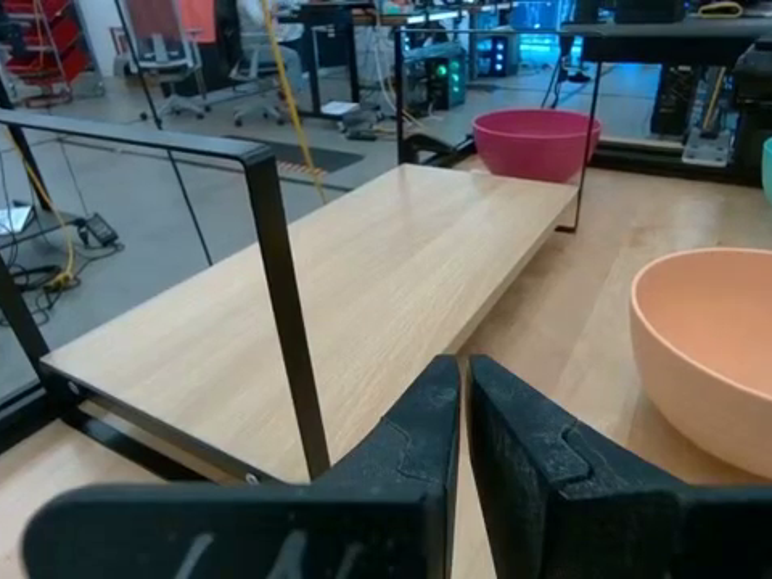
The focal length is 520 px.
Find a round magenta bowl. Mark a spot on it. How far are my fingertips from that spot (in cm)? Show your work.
Where the fingertips would meet: at (465, 386), depth ~ 11.0 cm
Round magenta bowl: at (529, 139), depth ~ 54.3 cm
Forward = object depth - fingertip depth = 54.3 - 11.0 = 43.3 cm
Right of the fingertips ~ 10.7 cm
Down from the fingertips ~ -18.2 cm
Straight-line distance = sqrt(forward**2 + right**2 + down**2) = sqrt(43.3**2 + 10.7**2 + (-18.2)**2) = 48.2 cm
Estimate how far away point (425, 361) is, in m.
0.274
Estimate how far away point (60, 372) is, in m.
0.288
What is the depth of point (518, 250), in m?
0.389
